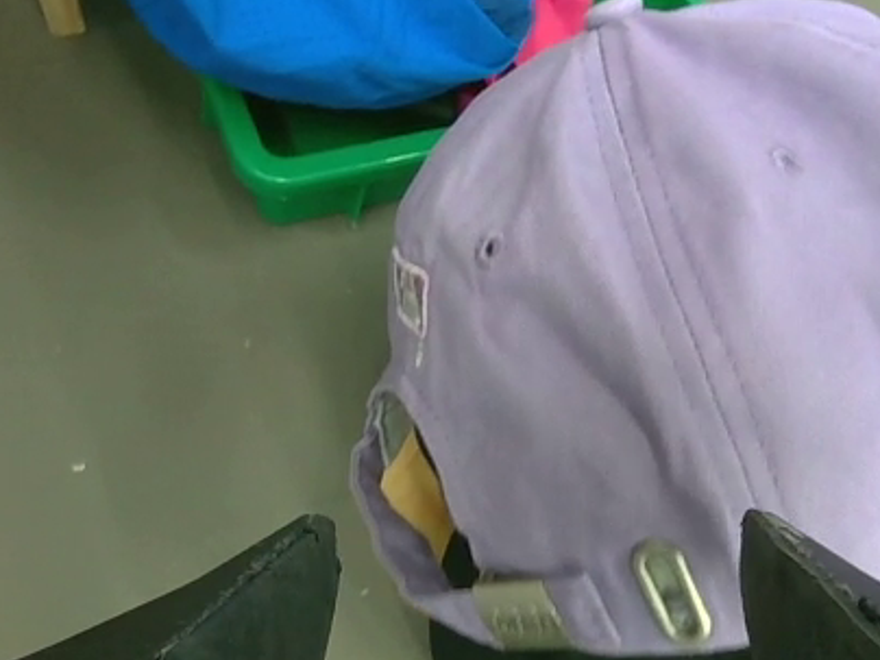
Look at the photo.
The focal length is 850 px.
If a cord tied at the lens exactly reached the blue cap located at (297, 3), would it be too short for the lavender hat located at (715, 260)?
no
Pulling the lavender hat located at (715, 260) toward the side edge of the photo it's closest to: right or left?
right
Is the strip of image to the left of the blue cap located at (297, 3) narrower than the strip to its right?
yes
